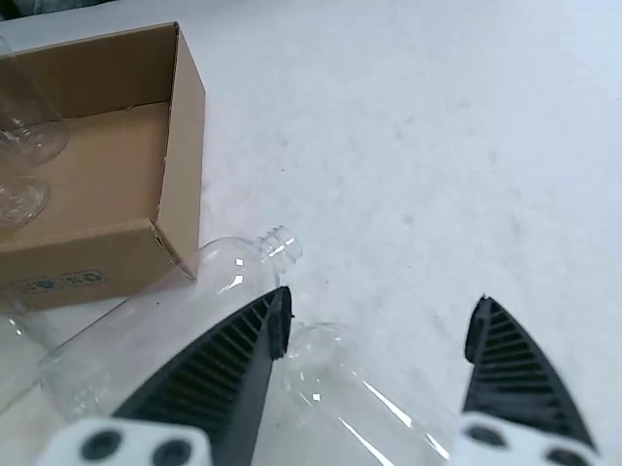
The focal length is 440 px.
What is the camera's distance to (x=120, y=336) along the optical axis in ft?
0.70

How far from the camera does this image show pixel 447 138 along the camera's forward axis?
254mm

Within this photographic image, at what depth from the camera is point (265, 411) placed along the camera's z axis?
7.34 inches

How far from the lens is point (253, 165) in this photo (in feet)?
0.86

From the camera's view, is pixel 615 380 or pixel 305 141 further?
pixel 305 141

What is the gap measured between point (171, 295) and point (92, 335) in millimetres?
41

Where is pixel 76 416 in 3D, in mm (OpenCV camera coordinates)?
(-101, 82, 195)

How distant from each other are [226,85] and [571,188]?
221 mm

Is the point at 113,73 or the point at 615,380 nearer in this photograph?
the point at 615,380

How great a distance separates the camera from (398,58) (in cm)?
29.7

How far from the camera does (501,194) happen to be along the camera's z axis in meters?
0.23

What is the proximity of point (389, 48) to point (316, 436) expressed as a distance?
0.25 meters

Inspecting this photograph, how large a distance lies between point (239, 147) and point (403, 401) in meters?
0.17

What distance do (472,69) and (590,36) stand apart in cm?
8.3

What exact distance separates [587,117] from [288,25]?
21.3 cm

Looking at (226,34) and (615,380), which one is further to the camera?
(226,34)

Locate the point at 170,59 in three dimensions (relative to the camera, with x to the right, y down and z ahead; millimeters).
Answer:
(-83, -105, 273)

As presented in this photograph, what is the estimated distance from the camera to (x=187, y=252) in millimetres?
211

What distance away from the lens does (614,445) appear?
0.543ft

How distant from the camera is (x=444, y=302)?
0.20 meters

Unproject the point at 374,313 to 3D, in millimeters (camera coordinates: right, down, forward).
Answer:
(32, 38, 204)
